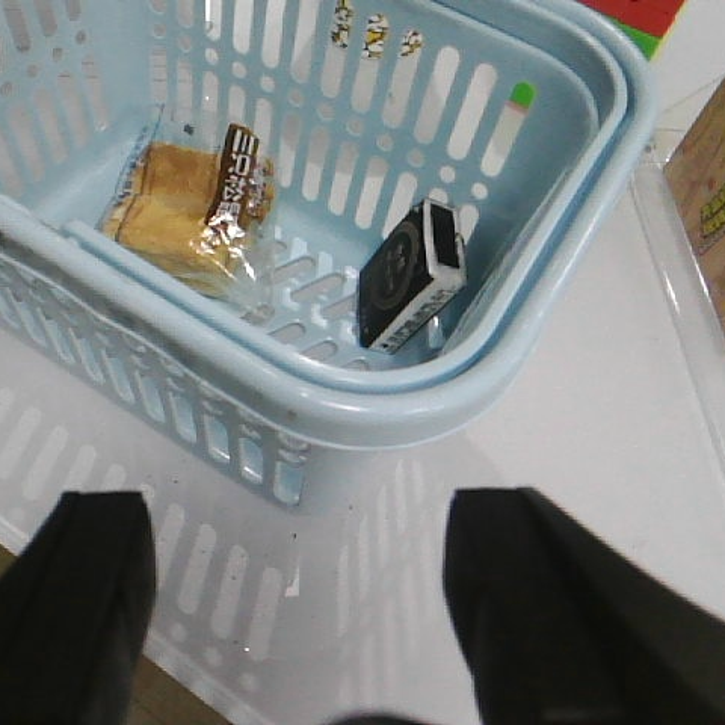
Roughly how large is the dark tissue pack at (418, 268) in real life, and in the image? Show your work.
Actual span ≈ 8.2 cm
Edge pixels: (359, 337), (456, 225)
Span in the image = √((456 − 359)² + (337 − 225)²) = 148 px
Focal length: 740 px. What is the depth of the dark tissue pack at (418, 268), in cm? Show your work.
Depth = focal length × actual span / span in the image = 740 × 8.2 / 148 = 41.0 cm
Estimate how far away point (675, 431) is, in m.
0.428
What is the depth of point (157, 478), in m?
0.386
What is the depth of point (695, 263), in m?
0.487
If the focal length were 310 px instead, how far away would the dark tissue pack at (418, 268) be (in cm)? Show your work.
Depth = focal length × actual span / span in the image = 310 × 8.2 / 148 = 17.2 cm
